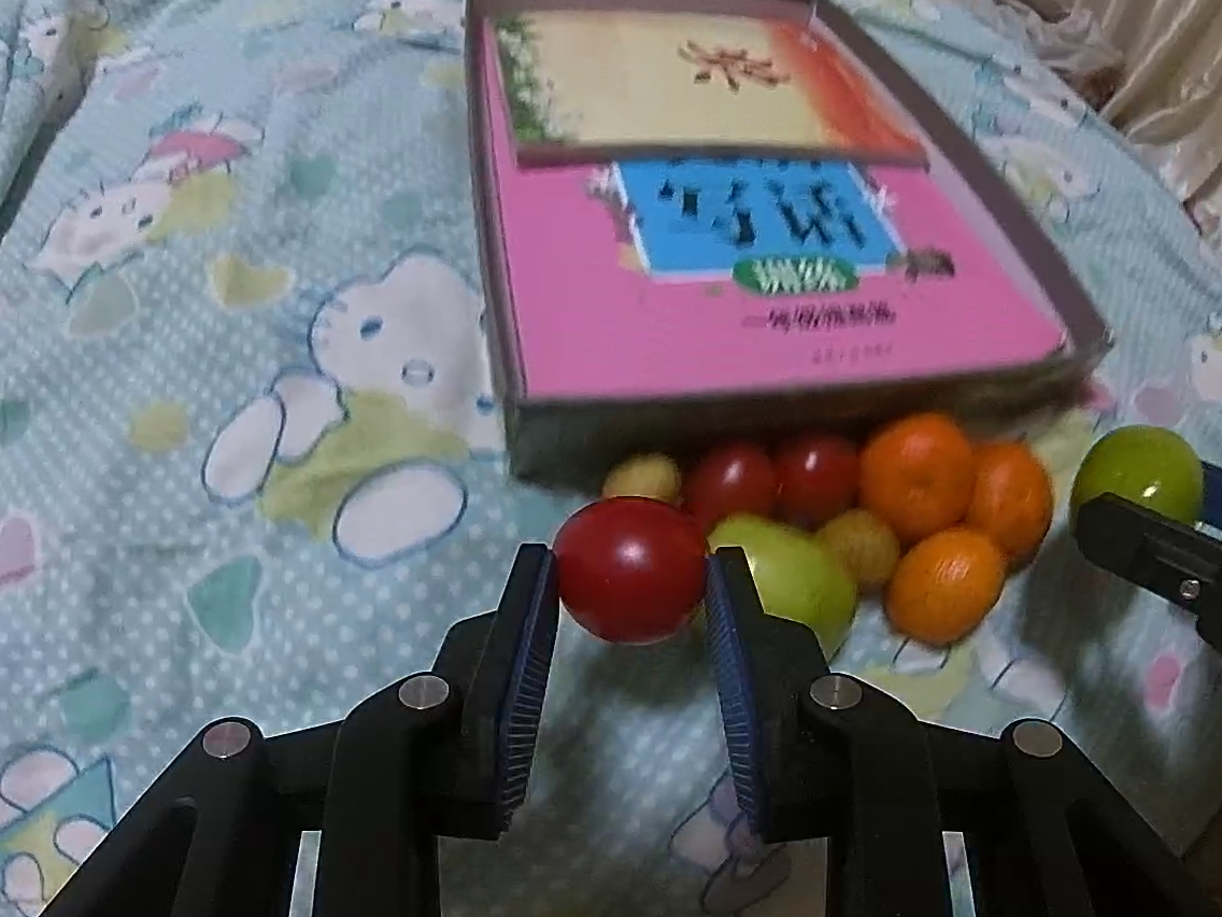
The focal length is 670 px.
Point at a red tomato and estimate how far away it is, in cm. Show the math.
Position in the image: (633, 569)
Edges: (630, 497), (630, 643)
Size in pixels = 643 - 497 = 146 px
Actual size ≈ 2.7 cm
Distance from the camera = focal length · actual size / size in pixels = 670 · 2.7 / 146 = 12.4 cm
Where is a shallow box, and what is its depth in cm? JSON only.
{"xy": [534, 435], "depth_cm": 16.7}
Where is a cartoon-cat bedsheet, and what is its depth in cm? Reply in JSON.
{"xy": [219, 261], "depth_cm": 19.3}
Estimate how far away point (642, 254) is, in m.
0.233
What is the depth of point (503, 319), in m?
0.188
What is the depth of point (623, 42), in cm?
31.0
